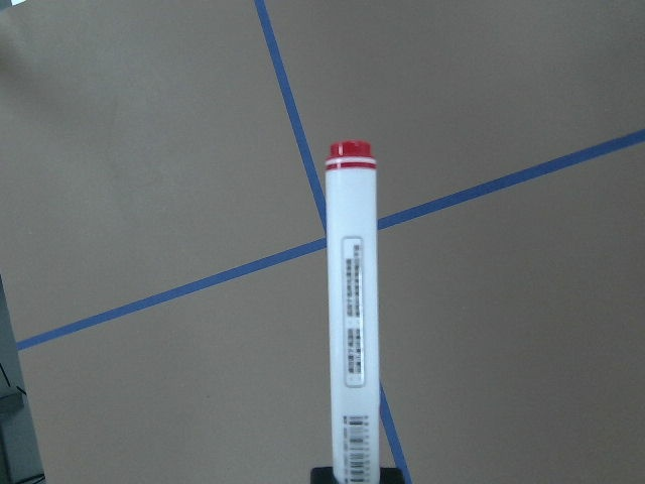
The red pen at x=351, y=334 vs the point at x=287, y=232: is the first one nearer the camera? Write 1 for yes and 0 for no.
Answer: 1
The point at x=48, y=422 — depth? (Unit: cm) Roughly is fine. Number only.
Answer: 54
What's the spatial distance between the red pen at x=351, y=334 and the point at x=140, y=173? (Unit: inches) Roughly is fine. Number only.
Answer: 18
